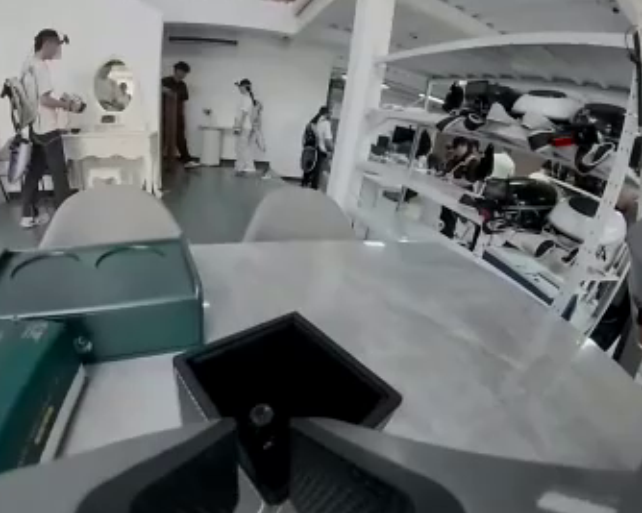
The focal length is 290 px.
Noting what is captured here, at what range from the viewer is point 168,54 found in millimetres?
4014

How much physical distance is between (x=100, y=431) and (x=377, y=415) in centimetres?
22.5

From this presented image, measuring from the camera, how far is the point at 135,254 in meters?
0.311

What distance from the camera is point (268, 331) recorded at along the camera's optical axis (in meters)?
0.179

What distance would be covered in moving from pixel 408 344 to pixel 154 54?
3.538 meters

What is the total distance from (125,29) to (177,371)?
3.730 m

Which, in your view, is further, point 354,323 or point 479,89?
point 479,89

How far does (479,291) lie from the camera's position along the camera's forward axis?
1.984 feet

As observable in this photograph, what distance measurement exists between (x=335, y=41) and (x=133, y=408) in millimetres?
5928

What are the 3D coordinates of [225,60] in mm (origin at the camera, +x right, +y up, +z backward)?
(-1538, 3531, -4461)

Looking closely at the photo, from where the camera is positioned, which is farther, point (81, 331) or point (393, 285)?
point (393, 285)

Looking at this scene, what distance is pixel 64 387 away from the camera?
16.3cm

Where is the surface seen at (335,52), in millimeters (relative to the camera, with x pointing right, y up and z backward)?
(410, 3921, -5089)

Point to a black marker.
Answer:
[262,442]

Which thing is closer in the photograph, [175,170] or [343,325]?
[343,325]

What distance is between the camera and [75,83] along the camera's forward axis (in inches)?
84.92

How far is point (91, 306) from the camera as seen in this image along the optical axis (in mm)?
214

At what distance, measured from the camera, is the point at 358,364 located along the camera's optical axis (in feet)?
0.540
